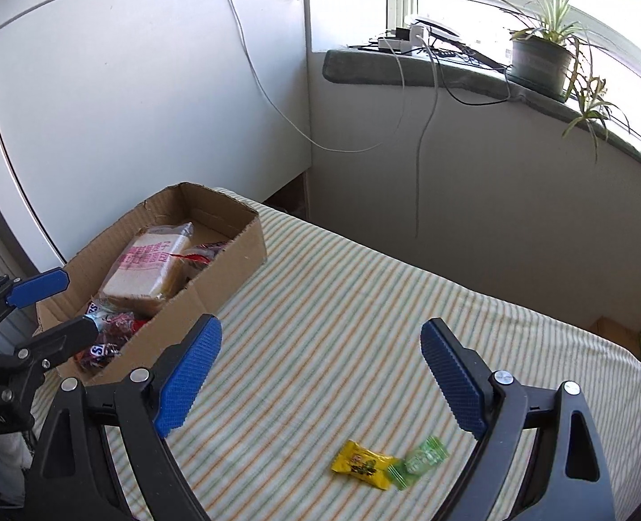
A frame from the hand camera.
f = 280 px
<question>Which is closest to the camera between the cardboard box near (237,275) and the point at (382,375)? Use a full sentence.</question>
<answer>For the cardboard box near (237,275) versus the point at (382,375), closer to the camera is the point at (382,375).</answer>
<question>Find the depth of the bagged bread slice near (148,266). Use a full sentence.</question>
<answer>The bagged bread slice near (148,266) appears at a camera distance of 23.7 cm.</answer>
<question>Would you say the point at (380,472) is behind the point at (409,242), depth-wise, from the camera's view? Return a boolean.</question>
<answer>False</answer>
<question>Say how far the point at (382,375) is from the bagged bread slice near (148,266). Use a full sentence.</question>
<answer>The estimated distance from the bagged bread slice near (148,266) to the point at (382,375) is 24.2 cm.</answer>
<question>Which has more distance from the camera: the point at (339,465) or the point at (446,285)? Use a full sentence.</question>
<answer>Of the point at (446,285) and the point at (339,465), the one sitting further away is the point at (446,285).</answer>
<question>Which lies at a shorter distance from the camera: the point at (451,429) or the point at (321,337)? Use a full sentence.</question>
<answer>Weighing the point at (451,429) against the point at (321,337) for camera distance, the nearer is the point at (451,429).</answer>
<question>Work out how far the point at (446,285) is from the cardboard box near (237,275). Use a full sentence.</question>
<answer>The actual distance between the point at (446,285) and the cardboard box near (237,275) is close to 21.9 cm.</answer>
